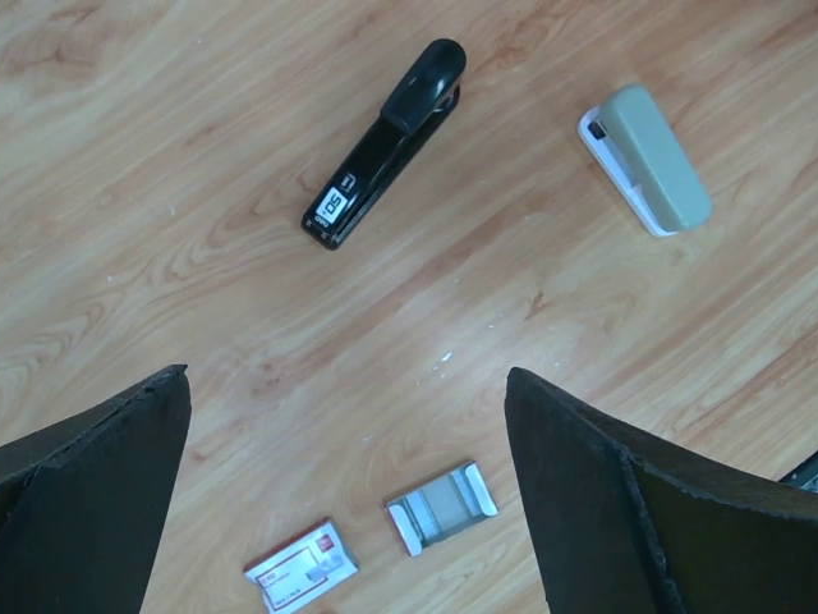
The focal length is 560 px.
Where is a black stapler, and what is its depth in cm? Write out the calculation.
Pixel: (422, 101)
Edges: (313, 236), (462, 50)
Span in the image = √((462 − 313)² + (236 − 50)²) = 238 px
Actual span ≈ 14.7 cm
Distance from the camera = focal length × actual span / span in the image = 560 × 14.7 / 238 = 34.6 cm
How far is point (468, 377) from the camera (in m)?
0.389
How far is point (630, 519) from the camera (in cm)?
8.3
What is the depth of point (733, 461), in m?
0.390
